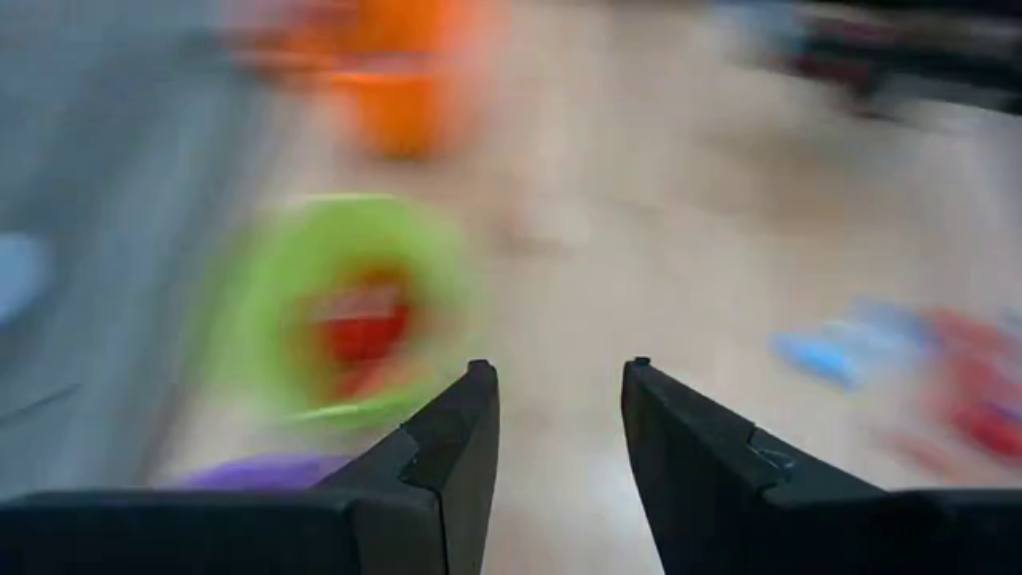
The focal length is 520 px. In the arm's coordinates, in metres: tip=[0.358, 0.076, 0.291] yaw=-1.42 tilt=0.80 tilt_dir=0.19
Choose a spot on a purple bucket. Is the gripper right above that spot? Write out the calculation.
Purple bucket: at (267, 471)
Where the gripper would land: (549, 496)
Offset right in the image ≈ -0.149 m
Offset up in the image ≈ 0.003 m
Image right, in the arm's axes = (cos(yaw), sin(yaw)) = (cos(-1.42), sin(-1.42)) = (0.150, -0.989)
Image up, in the arm's axes = (-sin(yaw), cos(yaw)) = (0.989, 0.150)
Move = offset right · image right + offset up · image up = -0.149 · (0.150, -0.989) + 0.003 · (0.989, 0.150) = (-0.019, 0.148) m
New position = tip + move = (0.358, 0.076) + (-0.019, 0.148) = (0.339, 0.224) m
Distance to move = √((-0.019)² + 0.148²) = 0.149 m
Lined up (within 0.02 m)? 0.149 ≥ 0.02, so no
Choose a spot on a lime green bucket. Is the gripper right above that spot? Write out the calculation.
Lime green bucket: at (339, 238)
Where the gripper would land: (549, 496)
Offset right in the image ≈ -0.146 m
Offset up in the image ≈ 0.167 m
Image right, in the arm's axes = (cos(yaw), sin(yaw)) = (cos(-1.42), sin(-1.42)) = (0.150, -0.989)
Image up, in the arm's axes = (-sin(yaw), cos(yaw)) = (0.989, 0.150)
Move = offset right · image right + offset up · image up = -0.146 · (0.150, -0.989) + 0.167 · (0.989, 0.150) = (0.143, 0.169) m
New position = tip + move = (0.358, 0.076) + (0.143, 0.169) = (0.501, 0.245) m
Distance to move = √(0.143² + 0.169²) = 0.221 m
Lined up (within 0.02 m)? 0.221 ≥ 0.02, so no
